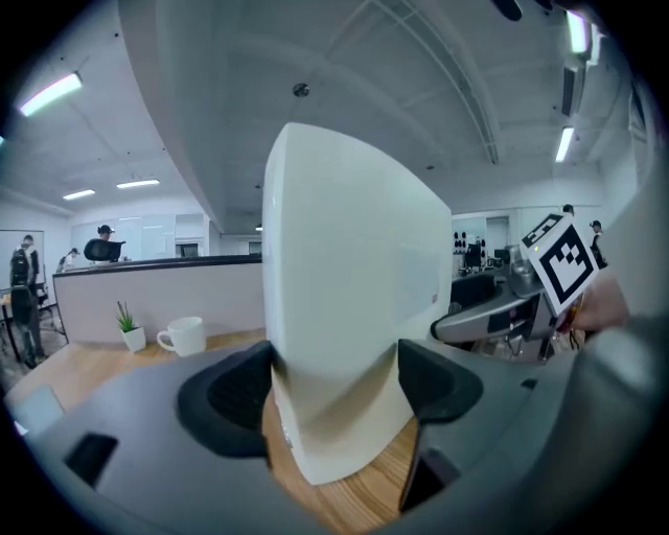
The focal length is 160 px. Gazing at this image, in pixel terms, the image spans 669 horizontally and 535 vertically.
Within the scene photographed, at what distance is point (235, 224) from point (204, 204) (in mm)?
2914

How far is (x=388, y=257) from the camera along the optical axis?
8.5 centimetres

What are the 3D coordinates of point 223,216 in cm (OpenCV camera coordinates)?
(-368.2, -158.5, 441.2)

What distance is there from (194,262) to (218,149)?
11.586 ft

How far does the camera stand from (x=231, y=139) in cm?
232.5

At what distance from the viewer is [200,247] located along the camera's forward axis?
12.473 feet

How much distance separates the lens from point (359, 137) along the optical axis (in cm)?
281.3

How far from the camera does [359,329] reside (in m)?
0.07

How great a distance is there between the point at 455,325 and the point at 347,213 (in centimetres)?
13.5

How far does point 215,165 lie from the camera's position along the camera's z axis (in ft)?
7.95

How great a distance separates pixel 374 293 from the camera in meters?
0.08

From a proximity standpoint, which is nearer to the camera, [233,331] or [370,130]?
[233,331]

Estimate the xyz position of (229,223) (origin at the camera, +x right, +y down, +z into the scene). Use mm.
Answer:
(-3952, -1567, 5129)

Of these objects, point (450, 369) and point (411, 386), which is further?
point (411, 386)

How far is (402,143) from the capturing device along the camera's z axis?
2.90m

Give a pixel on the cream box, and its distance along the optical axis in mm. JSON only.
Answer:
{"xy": [345, 315], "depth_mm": 70}

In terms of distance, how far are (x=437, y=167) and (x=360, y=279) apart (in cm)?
537.3

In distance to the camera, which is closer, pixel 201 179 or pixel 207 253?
pixel 201 179
